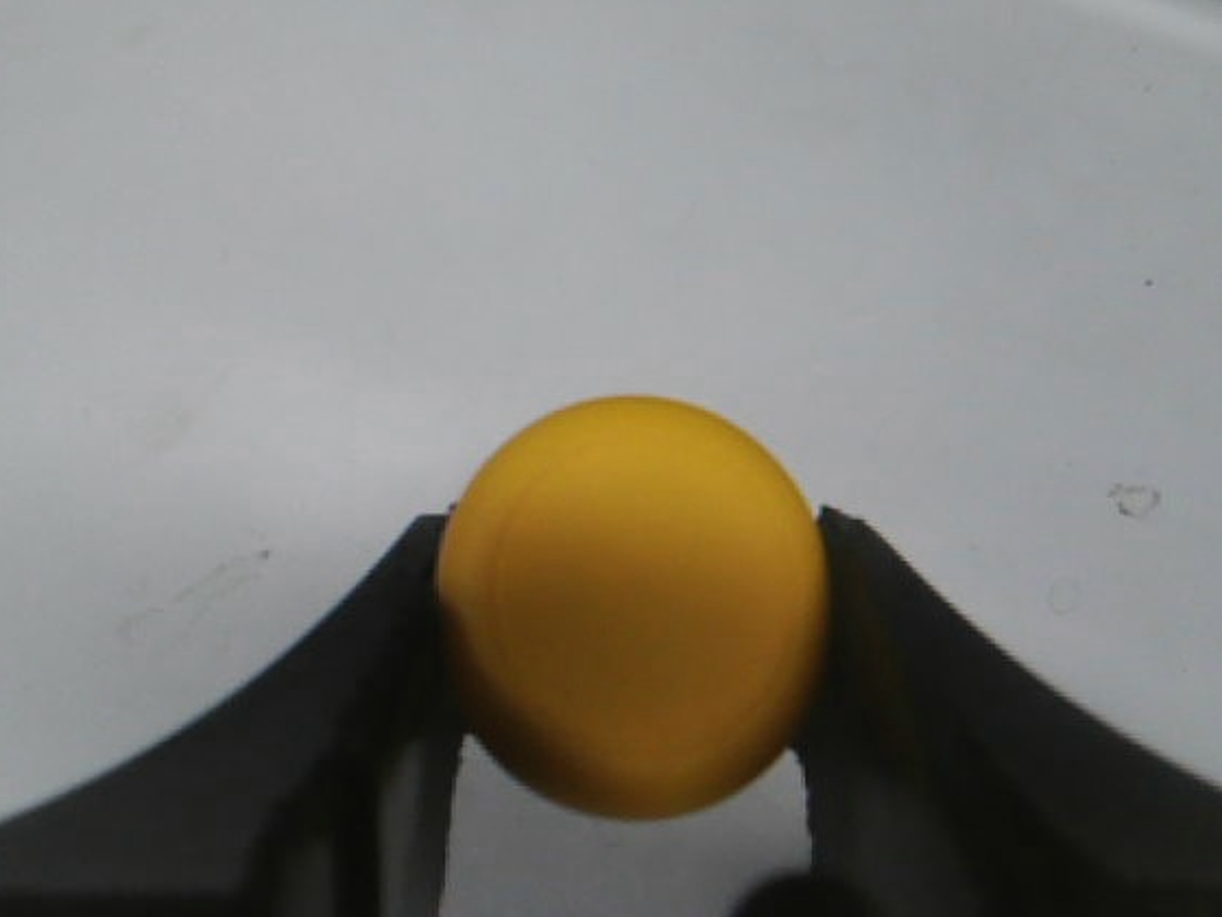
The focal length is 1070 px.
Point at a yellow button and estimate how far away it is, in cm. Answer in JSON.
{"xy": [638, 579], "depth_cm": 10.2}
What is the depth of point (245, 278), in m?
0.191
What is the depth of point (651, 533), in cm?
10.3
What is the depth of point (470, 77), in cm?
21.0
